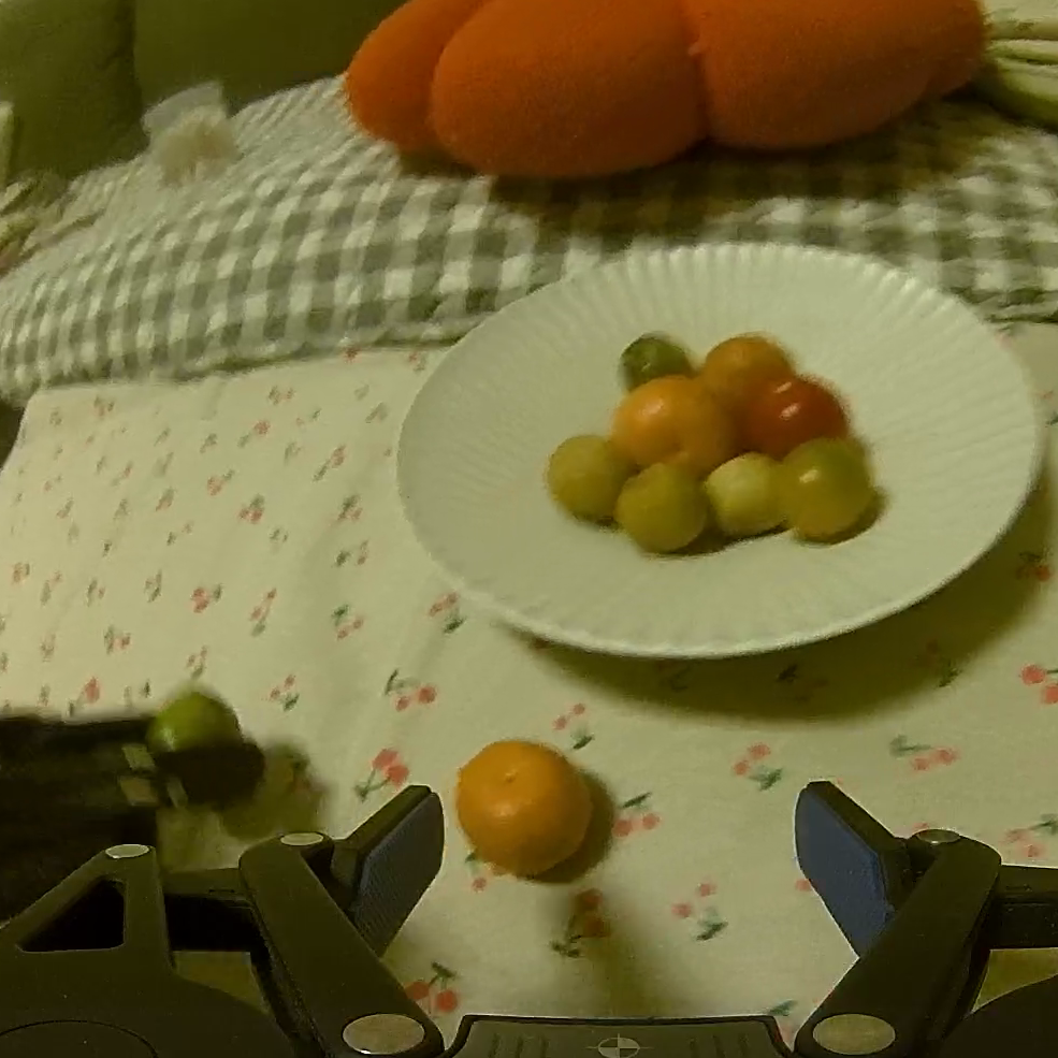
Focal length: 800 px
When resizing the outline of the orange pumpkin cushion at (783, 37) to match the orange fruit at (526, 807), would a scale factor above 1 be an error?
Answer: yes
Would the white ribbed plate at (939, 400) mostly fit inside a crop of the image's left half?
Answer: no
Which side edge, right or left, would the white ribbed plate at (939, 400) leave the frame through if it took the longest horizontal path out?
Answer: left
